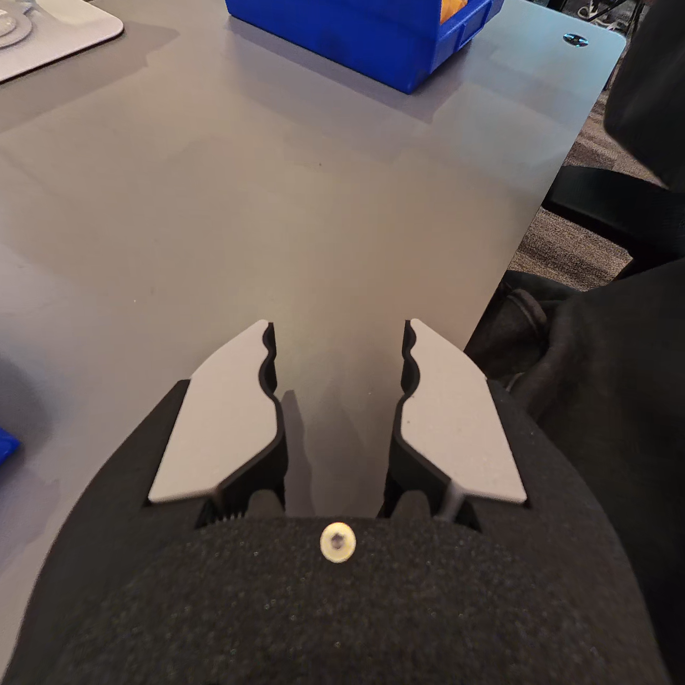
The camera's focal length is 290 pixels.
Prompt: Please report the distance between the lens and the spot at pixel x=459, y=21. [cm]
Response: 28.9 cm

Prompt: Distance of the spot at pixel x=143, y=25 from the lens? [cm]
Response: 33.8 cm

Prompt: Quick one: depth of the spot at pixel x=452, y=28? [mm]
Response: 282 mm

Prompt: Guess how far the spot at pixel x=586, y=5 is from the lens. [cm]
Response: 223.7 cm

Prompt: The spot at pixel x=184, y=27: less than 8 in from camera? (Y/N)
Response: N

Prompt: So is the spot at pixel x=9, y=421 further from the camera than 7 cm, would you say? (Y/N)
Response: Y

